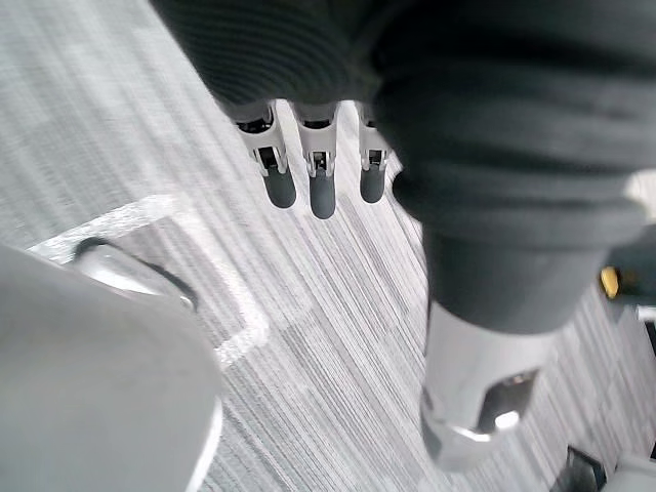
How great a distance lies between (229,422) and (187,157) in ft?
1.483

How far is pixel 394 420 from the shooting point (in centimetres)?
72.3

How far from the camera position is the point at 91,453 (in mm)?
148

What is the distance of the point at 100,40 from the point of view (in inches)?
18.08

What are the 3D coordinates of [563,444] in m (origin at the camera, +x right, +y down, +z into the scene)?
(0.782, 0.653, 1.067)

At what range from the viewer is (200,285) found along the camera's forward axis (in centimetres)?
51.4

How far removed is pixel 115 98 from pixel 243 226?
0.858ft

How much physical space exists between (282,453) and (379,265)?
423 millimetres

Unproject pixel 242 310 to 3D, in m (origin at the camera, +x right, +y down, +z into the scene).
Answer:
(-0.167, 0.097, 0.551)

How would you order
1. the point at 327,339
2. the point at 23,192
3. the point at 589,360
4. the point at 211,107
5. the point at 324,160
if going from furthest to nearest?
the point at 589,360, the point at 327,339, the point at 211,107, the point at 23,192, the point at 324,160

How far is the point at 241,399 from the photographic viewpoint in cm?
54.3

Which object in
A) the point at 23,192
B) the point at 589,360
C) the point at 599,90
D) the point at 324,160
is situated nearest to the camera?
the point at 599,90

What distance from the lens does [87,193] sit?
1.450ft

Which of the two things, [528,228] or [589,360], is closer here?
[528,228]

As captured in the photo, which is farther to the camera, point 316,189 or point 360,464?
point 360,464

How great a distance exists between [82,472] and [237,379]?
0.423 meters

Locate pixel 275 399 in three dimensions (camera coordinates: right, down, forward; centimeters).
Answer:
(-11.4, 26.8, 57.7)

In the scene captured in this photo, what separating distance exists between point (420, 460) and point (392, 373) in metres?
0.241

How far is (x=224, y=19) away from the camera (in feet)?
0.199

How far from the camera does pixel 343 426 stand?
65.3 cm

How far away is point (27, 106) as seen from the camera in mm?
413

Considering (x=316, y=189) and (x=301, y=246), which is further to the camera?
(x=301, y=246)
